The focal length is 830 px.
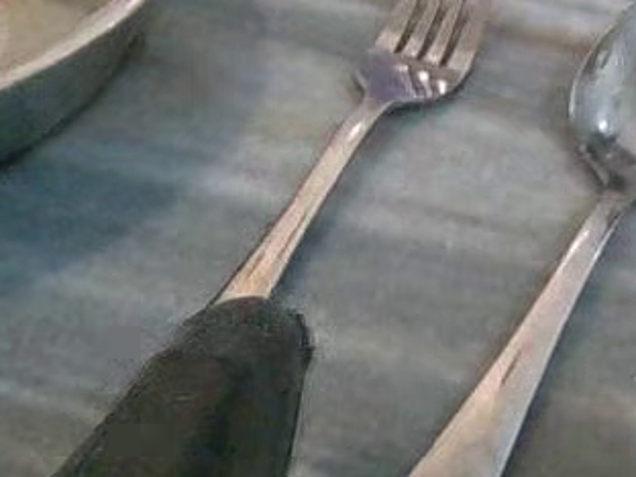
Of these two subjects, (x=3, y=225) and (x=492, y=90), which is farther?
(x=492, y=90)

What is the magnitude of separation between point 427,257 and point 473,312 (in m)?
0.01

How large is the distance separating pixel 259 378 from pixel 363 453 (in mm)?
38

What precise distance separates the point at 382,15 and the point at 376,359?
0.10 metres

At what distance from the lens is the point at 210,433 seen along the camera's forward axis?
7.1 centimetres

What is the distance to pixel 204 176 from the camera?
0.16 m

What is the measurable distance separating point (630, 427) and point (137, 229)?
0.09 meters

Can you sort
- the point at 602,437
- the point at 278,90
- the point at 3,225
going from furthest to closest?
1. the point at 278,90
2. the point at 3,225
3. the point at 602,437

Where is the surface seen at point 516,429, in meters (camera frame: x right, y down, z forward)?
(0.030, 0.028, 0.120)

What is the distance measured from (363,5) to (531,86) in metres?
0.05

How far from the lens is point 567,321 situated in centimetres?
13.5

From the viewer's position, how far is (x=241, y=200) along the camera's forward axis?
0.15m

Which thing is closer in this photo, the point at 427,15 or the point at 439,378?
the point at 439,378

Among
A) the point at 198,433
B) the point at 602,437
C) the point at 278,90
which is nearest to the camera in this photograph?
the point at 198,433

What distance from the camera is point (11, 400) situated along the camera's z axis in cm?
12.5

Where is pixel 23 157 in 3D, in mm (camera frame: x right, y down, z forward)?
(-53, -14, 160)

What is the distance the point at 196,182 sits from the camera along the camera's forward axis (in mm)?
156

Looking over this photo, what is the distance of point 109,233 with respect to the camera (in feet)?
0.48

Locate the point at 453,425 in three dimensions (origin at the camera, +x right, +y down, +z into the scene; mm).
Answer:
(20, 28, 121)

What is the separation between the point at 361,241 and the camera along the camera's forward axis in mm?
147

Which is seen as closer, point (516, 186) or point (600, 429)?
point (600, 429)

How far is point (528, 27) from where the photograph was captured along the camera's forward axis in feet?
0.64
